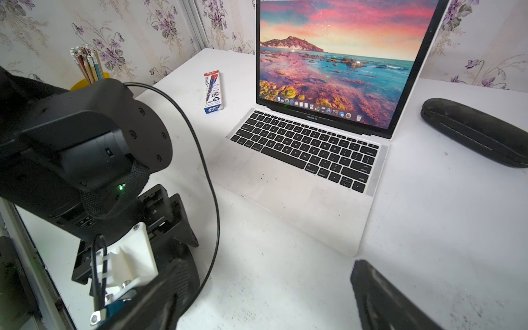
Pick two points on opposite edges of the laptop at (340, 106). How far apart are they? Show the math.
Real size: about 30.2 cm
Opposite edges: (256, 74), (396, 127)
Size in the image = sqrt((396 - 256)^2 + (127 - 74)^2) = 150 px
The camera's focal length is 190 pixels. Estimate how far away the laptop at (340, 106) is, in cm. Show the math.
Distance from the camera = focal length * real size / size in the image = 190 * 30.2 / 150 = 38.3 cm
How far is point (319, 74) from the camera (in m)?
0.353
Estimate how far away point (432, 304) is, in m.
0.206
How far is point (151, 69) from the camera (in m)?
0.680
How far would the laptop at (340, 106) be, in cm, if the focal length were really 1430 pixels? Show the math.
Distance from the camera = focal length * real size / size in the image = 1430 * 30.2 / 150 = 287.9 cm
